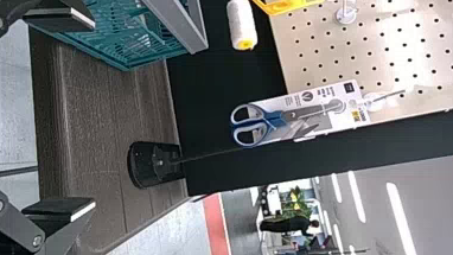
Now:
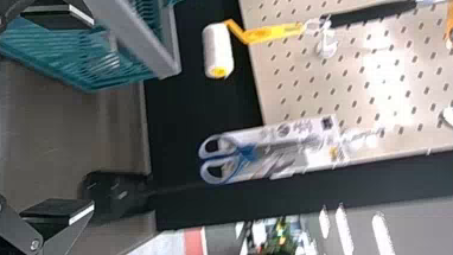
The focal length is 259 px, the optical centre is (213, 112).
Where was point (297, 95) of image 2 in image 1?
[318, 63]
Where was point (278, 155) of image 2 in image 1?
[303, 120]
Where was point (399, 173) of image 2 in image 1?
[417, 132]
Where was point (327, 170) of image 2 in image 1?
[349, 130]
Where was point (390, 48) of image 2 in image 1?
[411, 10]
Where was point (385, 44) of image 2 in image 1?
[406, 7]
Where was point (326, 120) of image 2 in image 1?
[347, 85]
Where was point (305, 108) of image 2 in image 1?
[326, 75]
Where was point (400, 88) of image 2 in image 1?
[420, 50]
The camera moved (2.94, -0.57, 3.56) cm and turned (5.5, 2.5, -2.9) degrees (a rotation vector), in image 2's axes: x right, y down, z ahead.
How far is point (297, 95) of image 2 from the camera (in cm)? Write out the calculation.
In image 1: (318, 63)
Lens distortion: small
Without the rotation = (318, 63) rotated by (-5.5, -2.5, 2.9) degrees = (306, 94)
Parallax in x = 306 - 297 = 9 px, too small to triangulate
Estimated depth ≈ 46.4 cm
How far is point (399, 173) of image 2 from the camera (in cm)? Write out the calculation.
In image 1: (417, 132)
Lens distortion: small
Without the rotation = (417, 132) rotated by (-5.5, -2.5, 2.9) degrees = (400, 166)
Parallax in y = 166 - 173 = -7 px, too small to triangulate
Estimated depth ≈ 46.3 cm
